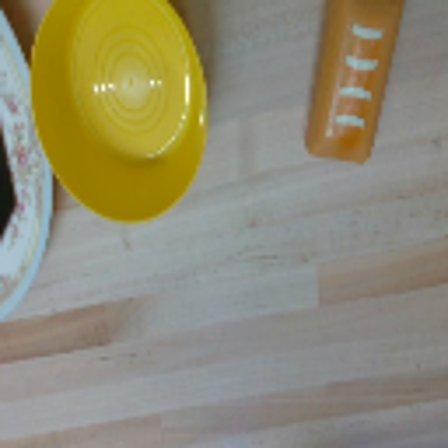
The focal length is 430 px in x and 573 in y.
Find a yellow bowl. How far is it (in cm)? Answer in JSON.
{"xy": [120, 106], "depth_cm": 30.9}
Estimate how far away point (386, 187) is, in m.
0.339
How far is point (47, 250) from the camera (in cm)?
34.6
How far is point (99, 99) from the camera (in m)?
0.306
